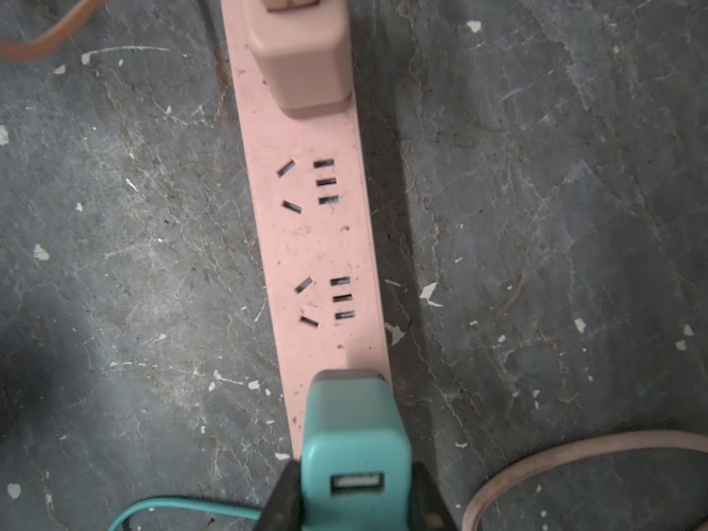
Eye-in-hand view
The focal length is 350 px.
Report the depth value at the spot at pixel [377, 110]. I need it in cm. The distance from the camera to the spot at pixel [377, 110] is 15.7 centimeters.
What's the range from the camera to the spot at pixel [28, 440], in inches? Seen from the camera, the spot at pixel [28, 440] lies at a depth of 6.8 inches.
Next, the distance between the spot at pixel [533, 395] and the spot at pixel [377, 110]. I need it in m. The Euclidean distance from the spot at pixel [533, 395] to the spot at pixel [377, 110] measures 0.147 meters.
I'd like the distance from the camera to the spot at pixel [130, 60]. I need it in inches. The range from the camera to the spot at pixel [130, 60] is 6.2 inches.
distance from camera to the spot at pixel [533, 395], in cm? The z-distance from the camera to the spot at pixel [533, 395] is 16.6 centimeters.
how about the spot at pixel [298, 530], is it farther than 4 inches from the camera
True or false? False
